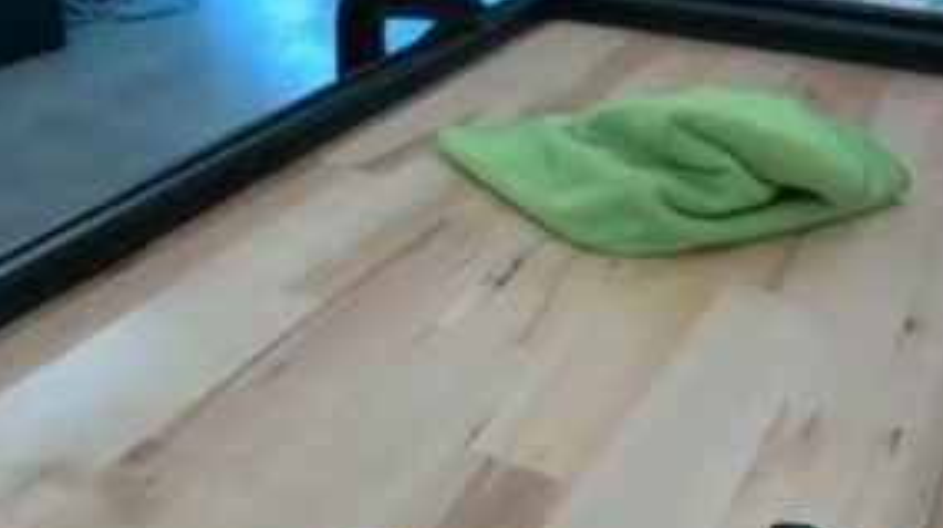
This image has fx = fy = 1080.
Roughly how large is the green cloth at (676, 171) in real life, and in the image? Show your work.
True size ~ 16.9 cm
Opposite edges: (508, 199), (872, 140)
Size in the image = sqrt((872 - 508)**2 + (199 - 140)**2) = 369 px
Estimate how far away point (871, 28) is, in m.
0.69
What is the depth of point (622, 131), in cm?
46.4
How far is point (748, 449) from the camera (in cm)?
34.5
